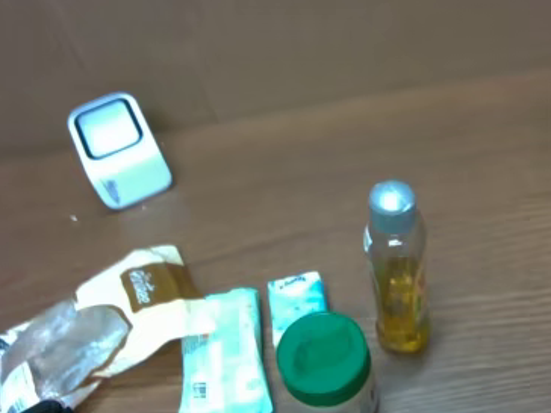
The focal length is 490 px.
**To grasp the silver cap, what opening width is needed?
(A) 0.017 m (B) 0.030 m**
(B)

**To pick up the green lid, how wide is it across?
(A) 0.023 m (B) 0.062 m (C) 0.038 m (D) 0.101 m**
(B)

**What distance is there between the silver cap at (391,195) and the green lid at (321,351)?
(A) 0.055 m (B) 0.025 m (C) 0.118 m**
(C)

